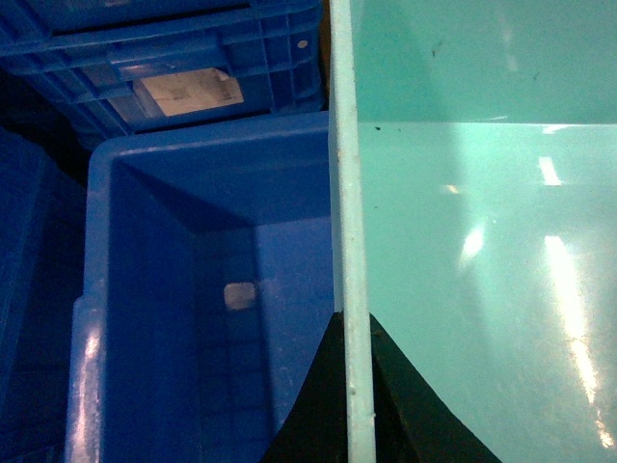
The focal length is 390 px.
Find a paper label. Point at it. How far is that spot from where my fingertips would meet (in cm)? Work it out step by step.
Where the fingertips would meet: at (351, 328), depth ≈ 10.0 cm
Paper label: at (204, 89), depth ≈ 43.4 cm
Ahead = object depth − fingertip depth = 43.4 − 10.0 = 33.4 cm
Right of the fingertips ≈ -13.5 cm
Down from the fingertips ≈ -19.2 cm
Total distance = √(ahead² + right² + down²) = √(33.4² + (-13.5)² + (-19.2)²) = 40.8 cm
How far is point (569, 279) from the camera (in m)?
0.17
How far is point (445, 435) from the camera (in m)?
0.06
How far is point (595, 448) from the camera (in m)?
0.15
